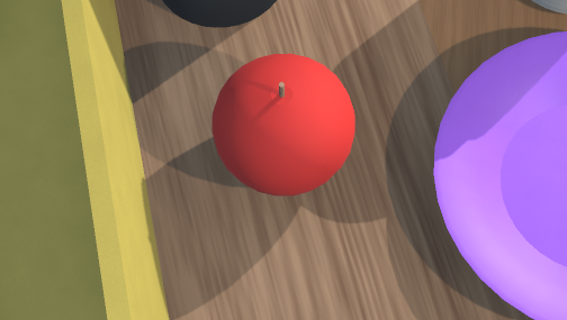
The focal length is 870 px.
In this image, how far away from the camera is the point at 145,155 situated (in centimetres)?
45.2

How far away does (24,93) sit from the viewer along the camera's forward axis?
0.464 m

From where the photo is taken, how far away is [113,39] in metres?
0.436

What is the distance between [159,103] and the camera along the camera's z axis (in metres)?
0.463

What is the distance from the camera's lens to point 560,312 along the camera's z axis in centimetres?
39.8

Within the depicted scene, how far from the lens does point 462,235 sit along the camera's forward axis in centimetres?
41.3

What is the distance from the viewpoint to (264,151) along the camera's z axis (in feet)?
1.283

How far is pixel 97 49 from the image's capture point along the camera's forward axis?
1.194ft

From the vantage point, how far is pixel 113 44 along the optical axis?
1.415 ft
